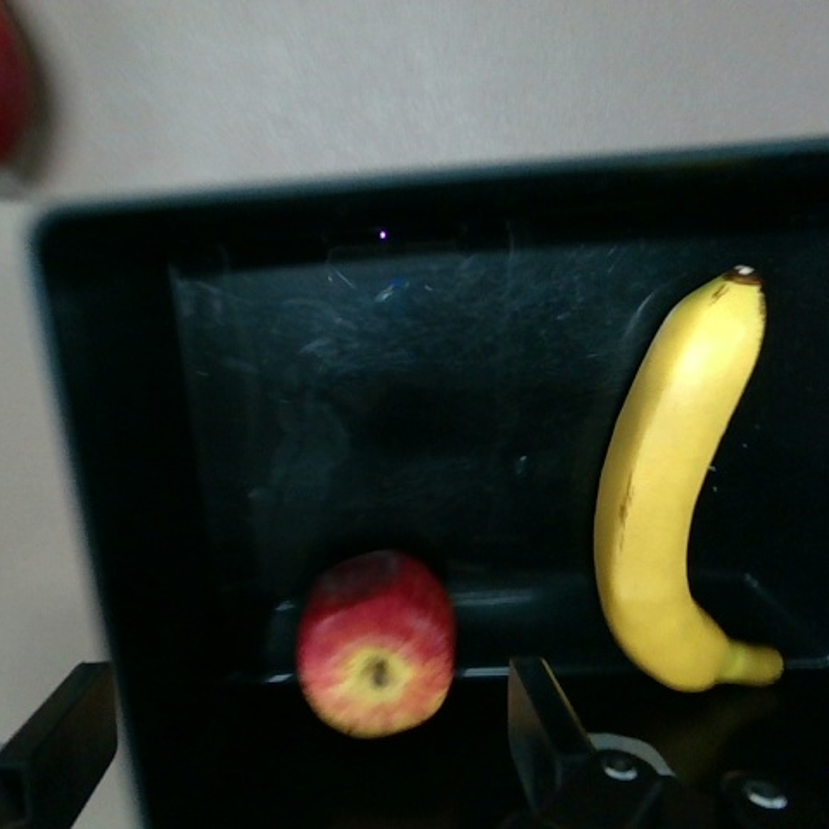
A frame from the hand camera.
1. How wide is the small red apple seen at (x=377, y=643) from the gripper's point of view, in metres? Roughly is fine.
About 0.06 m.
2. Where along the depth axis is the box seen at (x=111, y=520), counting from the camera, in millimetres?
It's 233 mm away.
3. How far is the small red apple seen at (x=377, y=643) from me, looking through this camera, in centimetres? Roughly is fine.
Its depth is about 26 cm.
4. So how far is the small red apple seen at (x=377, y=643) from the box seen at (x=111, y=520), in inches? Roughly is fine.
I get 4 in.
